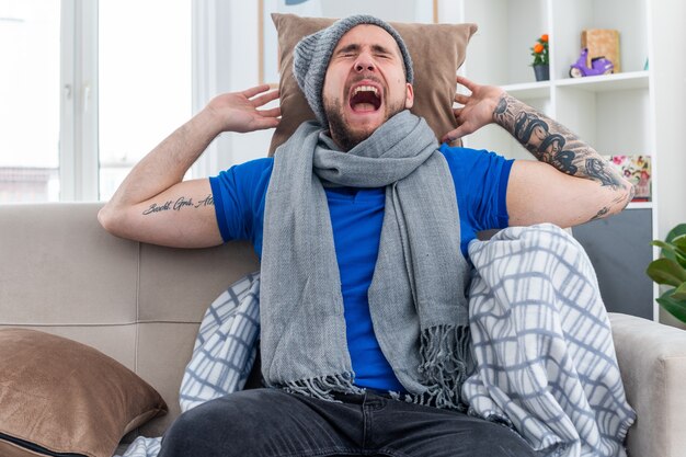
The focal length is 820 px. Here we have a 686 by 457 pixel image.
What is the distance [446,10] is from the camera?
11.5 feet

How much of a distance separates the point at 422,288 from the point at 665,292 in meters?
1.66

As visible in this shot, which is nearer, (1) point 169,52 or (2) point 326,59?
(2) point 326,59

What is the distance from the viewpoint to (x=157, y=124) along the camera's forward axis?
382 centimetres

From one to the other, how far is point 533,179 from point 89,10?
8.76ft

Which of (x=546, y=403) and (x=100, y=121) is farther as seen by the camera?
(x=100, y=121)

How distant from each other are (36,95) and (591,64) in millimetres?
2424

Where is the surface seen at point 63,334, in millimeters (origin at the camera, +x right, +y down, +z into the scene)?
(-631, 240, 1856)

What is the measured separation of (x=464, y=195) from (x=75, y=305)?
91 centimetres

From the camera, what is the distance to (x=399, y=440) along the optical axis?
143cm

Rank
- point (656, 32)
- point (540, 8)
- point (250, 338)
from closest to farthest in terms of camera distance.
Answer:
point (250, 338), point (656, 32), point (540, 8)

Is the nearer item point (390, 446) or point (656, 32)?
point (390, 446)

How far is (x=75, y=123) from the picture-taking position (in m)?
3.72

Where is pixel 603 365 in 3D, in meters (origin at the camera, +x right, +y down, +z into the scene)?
(0.45, 0.24, 1.43)

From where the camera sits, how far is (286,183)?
1.77 meters

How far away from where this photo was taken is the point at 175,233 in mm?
1812

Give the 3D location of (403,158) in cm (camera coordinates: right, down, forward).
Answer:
(13, -15, 177)

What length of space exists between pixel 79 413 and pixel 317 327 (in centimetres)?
47

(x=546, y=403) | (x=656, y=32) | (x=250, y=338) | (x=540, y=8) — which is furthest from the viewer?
(x=540, y=8)

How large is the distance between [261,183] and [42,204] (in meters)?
0.53

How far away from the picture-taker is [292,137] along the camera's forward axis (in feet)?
6.20

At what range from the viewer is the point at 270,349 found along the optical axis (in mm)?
1627

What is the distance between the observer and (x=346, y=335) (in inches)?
64.6
